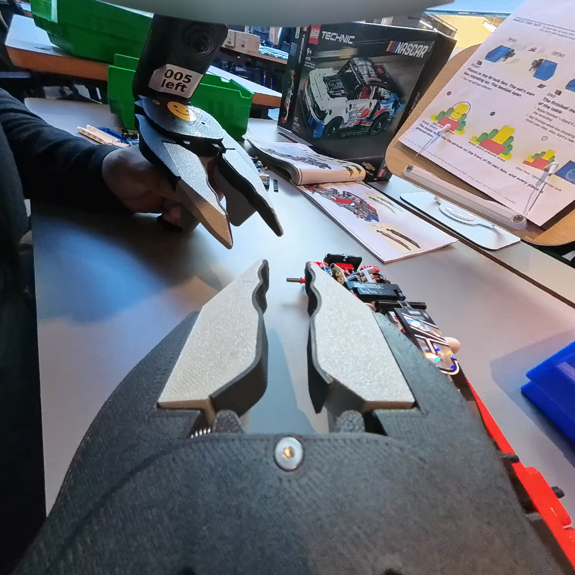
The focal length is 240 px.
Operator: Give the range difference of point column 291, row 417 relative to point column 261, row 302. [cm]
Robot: About 5.5 centimetres.
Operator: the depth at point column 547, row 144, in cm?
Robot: About 36.2 centimetres.
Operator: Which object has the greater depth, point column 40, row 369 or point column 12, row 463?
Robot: Point column 40, row 369.
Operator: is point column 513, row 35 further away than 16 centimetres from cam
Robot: Yes.
